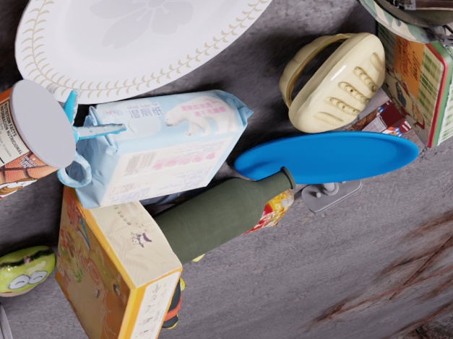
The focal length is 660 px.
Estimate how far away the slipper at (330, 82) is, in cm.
69.6
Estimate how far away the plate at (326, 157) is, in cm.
83.6
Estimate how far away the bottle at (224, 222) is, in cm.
82.3
